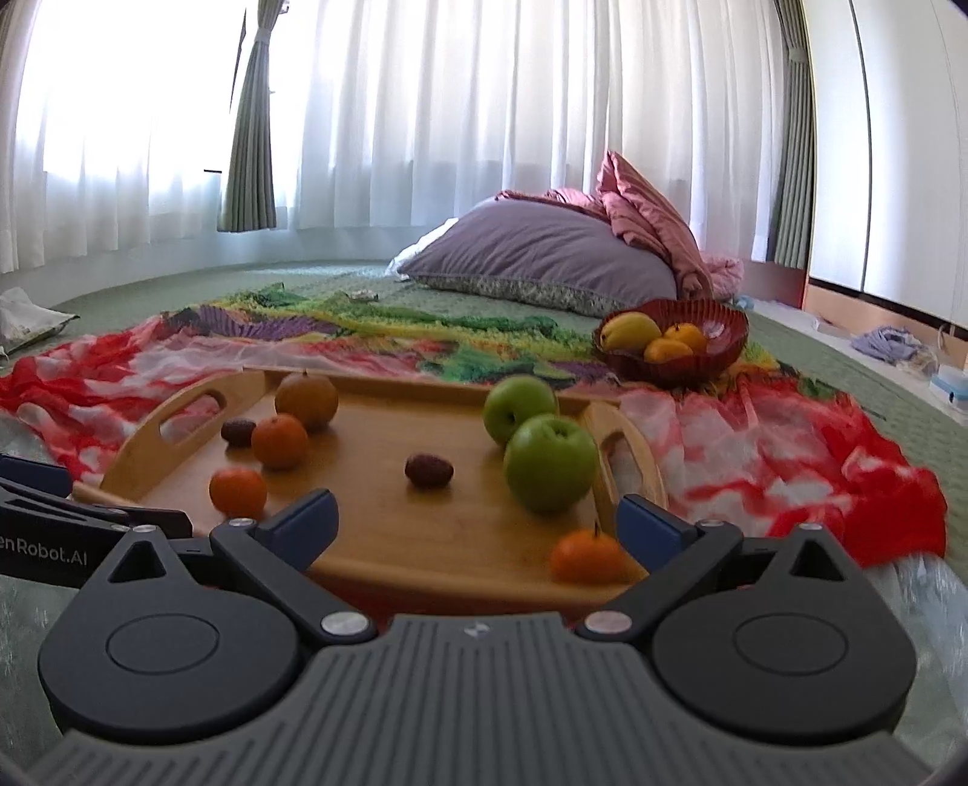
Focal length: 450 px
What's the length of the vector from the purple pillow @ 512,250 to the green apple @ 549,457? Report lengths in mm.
Approximately 822 mm.

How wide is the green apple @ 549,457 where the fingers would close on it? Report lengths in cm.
About 5.5 cm across.

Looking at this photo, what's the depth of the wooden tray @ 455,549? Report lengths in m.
Maybe 0.231 m.

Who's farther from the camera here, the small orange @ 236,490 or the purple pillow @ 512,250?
Looks like the purple pillow.

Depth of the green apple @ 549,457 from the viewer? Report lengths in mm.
Its depth is about 249 mm.

